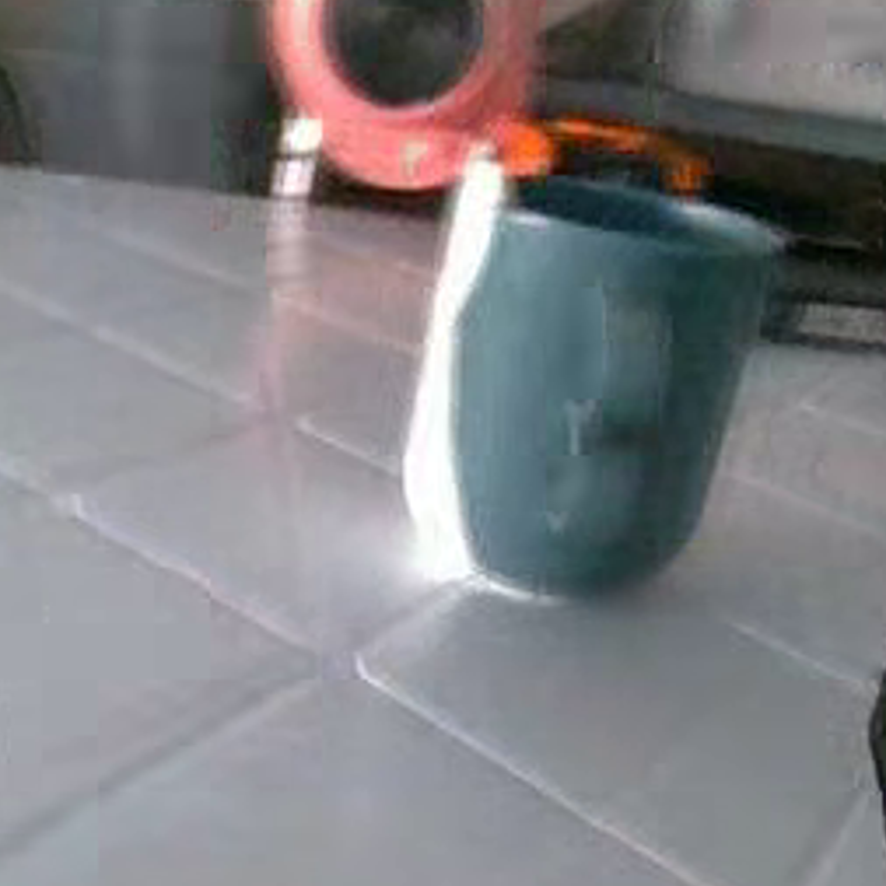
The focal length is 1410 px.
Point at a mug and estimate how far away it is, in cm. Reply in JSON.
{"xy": [597, 309], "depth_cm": 29.7}
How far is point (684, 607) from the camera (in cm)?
35.5
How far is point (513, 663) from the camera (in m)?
0.314
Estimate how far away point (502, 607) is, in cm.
33.8
